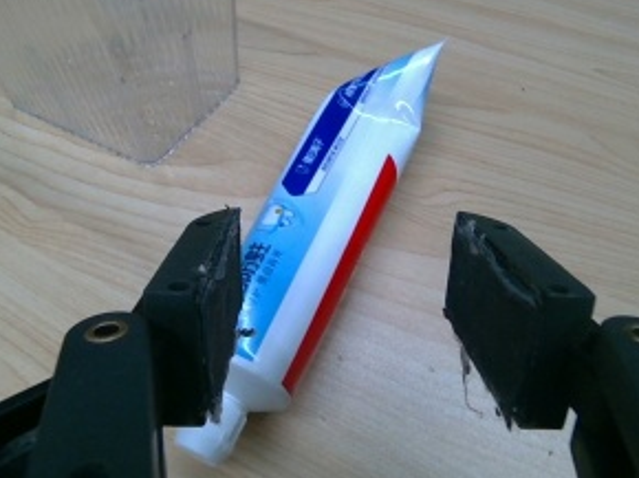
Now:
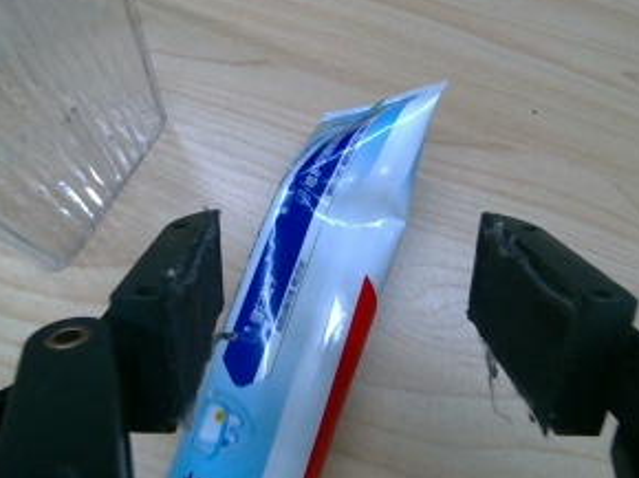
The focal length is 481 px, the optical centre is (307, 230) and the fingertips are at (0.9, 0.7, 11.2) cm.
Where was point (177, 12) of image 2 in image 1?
[251, 23]
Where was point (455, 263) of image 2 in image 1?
[460, 177]
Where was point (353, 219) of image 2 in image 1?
[381, 116]
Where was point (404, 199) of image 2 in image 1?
[417, 112]
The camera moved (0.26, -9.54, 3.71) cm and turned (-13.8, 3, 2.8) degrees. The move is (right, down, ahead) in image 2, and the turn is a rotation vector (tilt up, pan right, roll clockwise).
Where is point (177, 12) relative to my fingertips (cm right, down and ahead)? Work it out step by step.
Match in image 1: (251, 23)
Lens distortion: small
With the camera's turn undone = (251, 23) rotated by (13.8, -3, -2.8) degrees = (200, -132)
Shift in y = -132 - 12 = -144 px
Pixels from centre = -132 - 230 = -362 px
Depth = (focal length * move down - pixels from centre * move ahead) / shift = (481 * (-9.54) - (-362) * 3.71) / (-144) = (-4588.74 - (-1343.02)) / (-144) = -3245.72 / (-144) = 22.5 cm
Right of the camera ≈ -6.2 cm
Down from the camera ≈ -10.4 cm
Offset = (right, down, depth) - fingertips = (-6.2, -10.4, 22.5) - (0.9, 0.7, 11.2) = (-7.1, -11.1, 11.3) cm
Between the fingers? no
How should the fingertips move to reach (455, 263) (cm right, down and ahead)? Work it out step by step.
Match in image 1: (460, 177)
Lens distortion: small
With the camera's turn undone = (460, 177) rotated by (13.8, -3, -2.8) degrees = (435, 49)
Shift in y = 49 - 263 = -214 px
Pixels from centre = 49 - 230 = -181 px
Depth = (focal length * move down - pixels from centre * move ahead) / shift = (481 * (-9.54) - (-181) * 3.71) / (-214) = (-4588.74 - (-671.51)) / (-214) = -3917.23 / (-214) = 18.3 cm
Right of the camera = (x - centre x) * depth / focal length = (455 - 307) * 18.3 / 481 = 5.6 cm
Down from the camera = (y - centre y) * depth / focal length = (263 - 230) * 18.3 / 481 = 1.3 cm
Offset = (right, down, depth) - fingertips = (5.6, 1.3, 18.3) - (0.9, 0.7, 11.2) = (4.7, 0.6, 7.1) cm
Between the fingers? no
